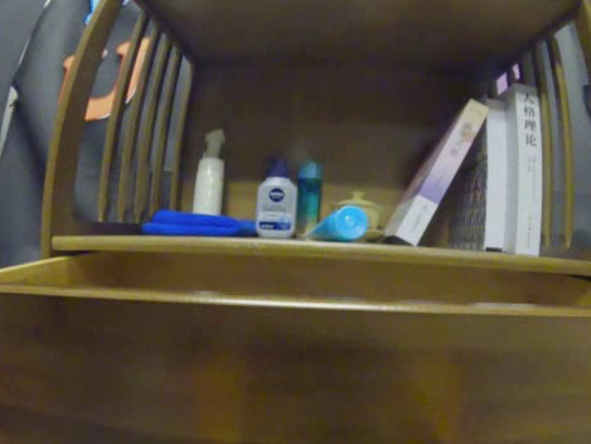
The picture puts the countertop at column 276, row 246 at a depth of 315 mm.
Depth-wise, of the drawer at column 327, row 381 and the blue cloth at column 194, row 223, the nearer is the drawer.
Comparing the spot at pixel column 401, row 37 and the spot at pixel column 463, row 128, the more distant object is the spot at pixel column 401, row 37.
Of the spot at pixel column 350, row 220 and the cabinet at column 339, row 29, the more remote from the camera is the cabinet at column 339, row 29.
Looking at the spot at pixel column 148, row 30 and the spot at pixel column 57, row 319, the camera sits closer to the spot at pixel column 57, row 319.
